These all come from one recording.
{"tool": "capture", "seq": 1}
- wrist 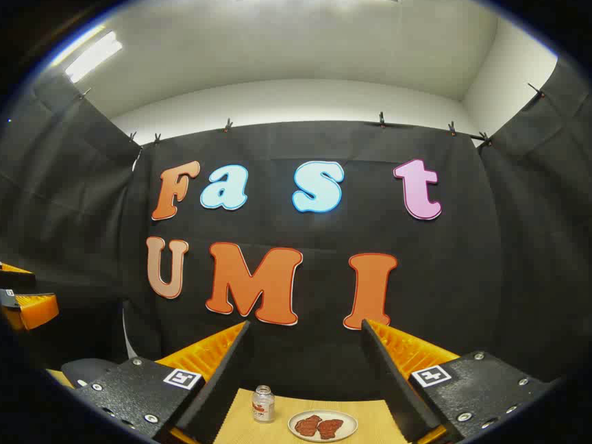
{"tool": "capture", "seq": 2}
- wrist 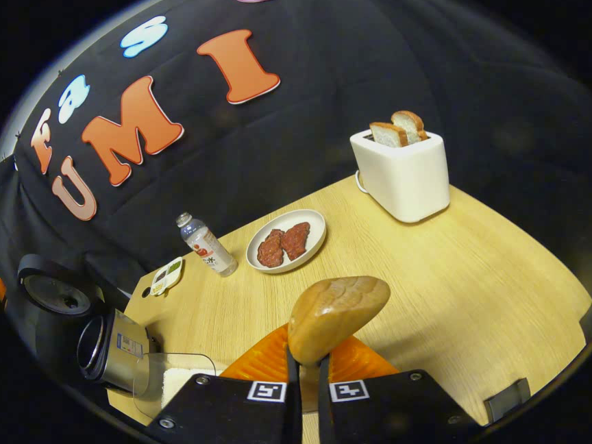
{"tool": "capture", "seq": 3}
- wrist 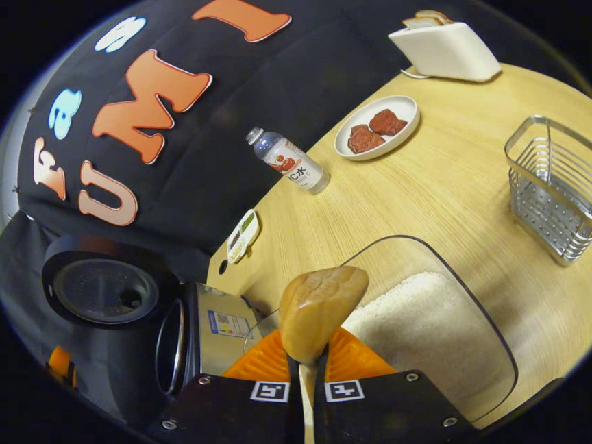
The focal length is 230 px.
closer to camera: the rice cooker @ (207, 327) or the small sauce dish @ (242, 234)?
the rice cooker
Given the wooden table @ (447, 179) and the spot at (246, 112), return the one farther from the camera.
the spot at (246, 112)
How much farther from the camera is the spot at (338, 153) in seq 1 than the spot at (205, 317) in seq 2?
0.452 metres
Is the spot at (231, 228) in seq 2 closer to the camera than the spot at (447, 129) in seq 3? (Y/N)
N
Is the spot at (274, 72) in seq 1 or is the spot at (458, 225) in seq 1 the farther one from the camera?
the spot at (274, 72) in seq 1
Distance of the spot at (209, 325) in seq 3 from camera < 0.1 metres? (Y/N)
N
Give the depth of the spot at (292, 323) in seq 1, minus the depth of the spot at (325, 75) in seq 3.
0.190 metres
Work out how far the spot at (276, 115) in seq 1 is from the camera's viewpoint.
1.991 metres
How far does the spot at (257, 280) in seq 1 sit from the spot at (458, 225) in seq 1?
0.782 metres
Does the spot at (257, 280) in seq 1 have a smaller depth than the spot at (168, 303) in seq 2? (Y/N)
N
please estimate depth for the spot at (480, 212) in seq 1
0.662 metres
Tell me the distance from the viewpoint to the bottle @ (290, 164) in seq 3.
0.391 metres
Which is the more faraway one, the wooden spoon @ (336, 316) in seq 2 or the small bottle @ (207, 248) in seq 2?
the small bottle
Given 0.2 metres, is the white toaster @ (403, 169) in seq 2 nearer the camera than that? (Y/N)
N
